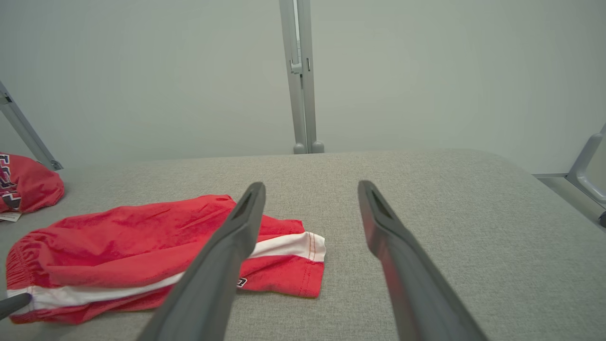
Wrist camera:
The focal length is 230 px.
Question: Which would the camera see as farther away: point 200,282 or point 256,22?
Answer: Point 256,22

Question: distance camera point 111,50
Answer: Roughly 0.618 m

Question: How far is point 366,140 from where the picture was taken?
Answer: Roughly 0.739 m

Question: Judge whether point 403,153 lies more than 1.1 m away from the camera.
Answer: No

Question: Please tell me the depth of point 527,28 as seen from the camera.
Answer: Roughly 0.551 m

